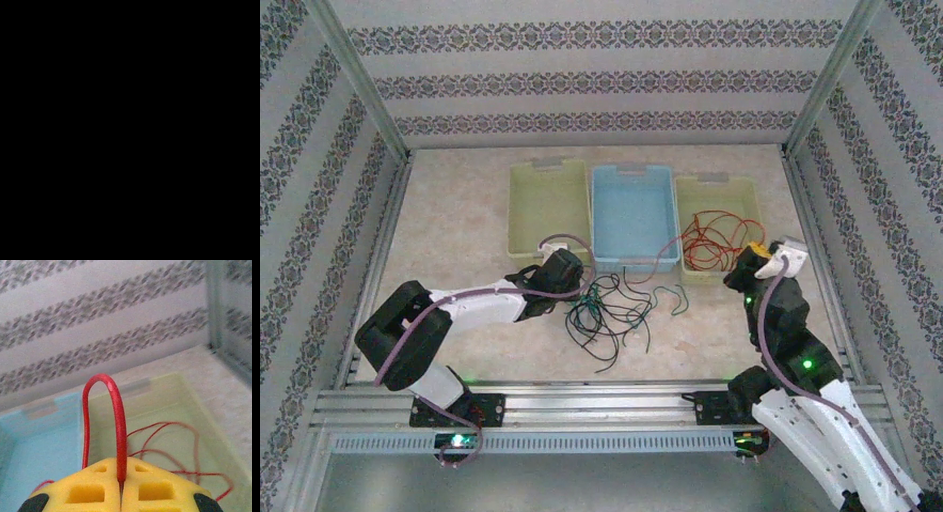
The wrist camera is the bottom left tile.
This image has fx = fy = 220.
Input: Checking: how far is the spot at (26, 290) from my camera right now?
Output: 21.1 inches
Input: Using depth, how far is the spot at (12, 356) from the spot at (176, 465)?
Output: 20.5 inches
Input: hey which is further back, the spot at (152, 507) or the spot at (174, 454)
Output: the spot at (174, 454)
Input: Which is closer: the spot at (176, 465), the spot at (36, 265)?
Output: the spot at (176, 465)
Input: How long would a straight line from the spot at (11, 504) to the spot at (174, 454) be?
Output: 12.5 inches
Input: Say the depth of the spot at (11, 504).
Output: 15.8 inches
